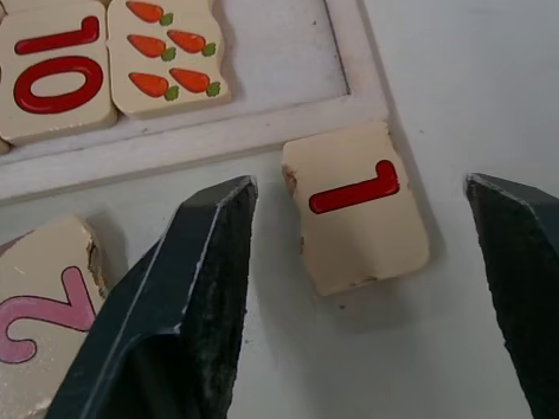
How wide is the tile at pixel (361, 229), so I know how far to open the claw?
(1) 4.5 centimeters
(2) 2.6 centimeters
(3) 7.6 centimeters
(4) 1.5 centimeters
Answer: 2
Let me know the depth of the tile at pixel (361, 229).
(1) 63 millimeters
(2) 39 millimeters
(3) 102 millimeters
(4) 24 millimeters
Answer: 3
